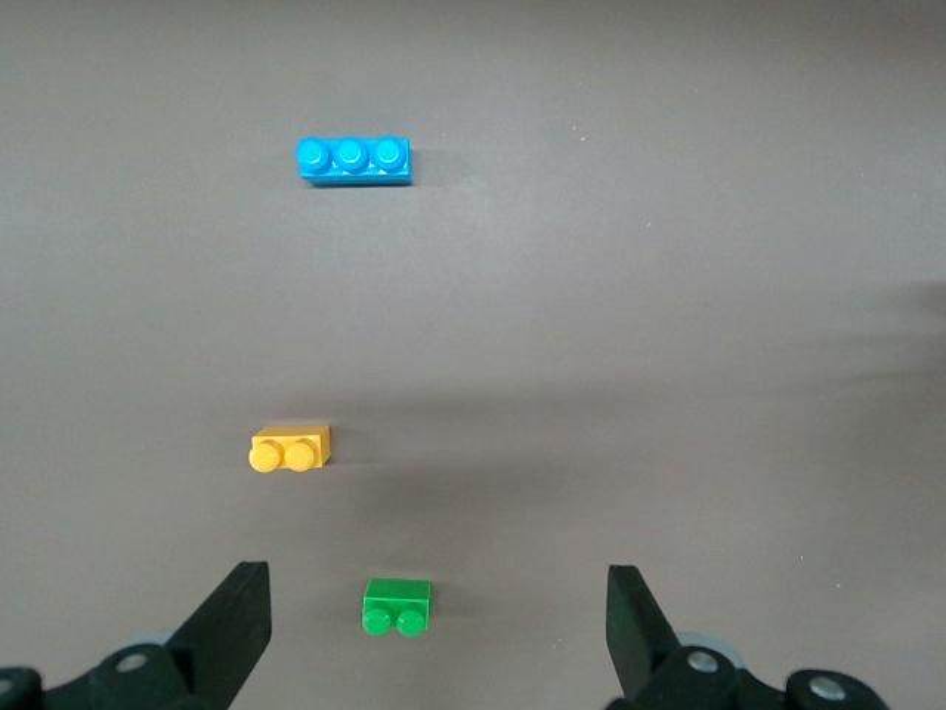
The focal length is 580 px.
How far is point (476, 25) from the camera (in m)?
0.515
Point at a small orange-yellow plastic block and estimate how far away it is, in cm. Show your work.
Location: (297, 450)
Edge pixels: (252, 449), (330, 449)
Apparent span = 330 - 252 = 78 px
True span: about 6.9 cm
Distance from the camera = focal length * true span / apparent span = 580 * 6.9 / 78 = 51.3 cm
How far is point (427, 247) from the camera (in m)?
0.542
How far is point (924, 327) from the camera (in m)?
0.570
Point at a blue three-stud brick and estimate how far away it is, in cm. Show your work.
Location: (330, 161)
Edge pixels: (297, 161), (410, 161)
Apparent span = 410 - 297 = 113 px
True span: about 9.4 cm
Distance from the camera = focal length * true span / apparent span = 580 * 9.4 / 113 = 48.2 cm
